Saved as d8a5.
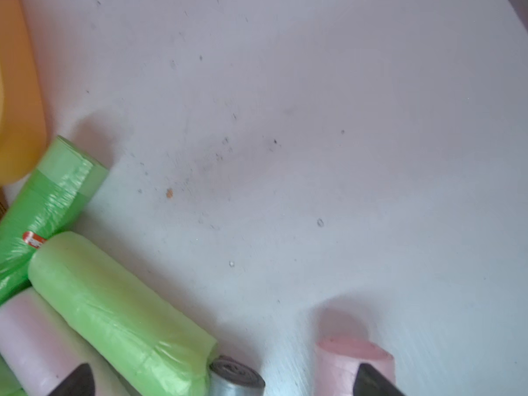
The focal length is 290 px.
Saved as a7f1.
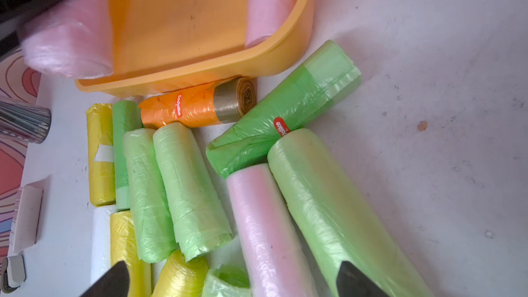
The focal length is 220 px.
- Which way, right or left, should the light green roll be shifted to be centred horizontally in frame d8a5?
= right
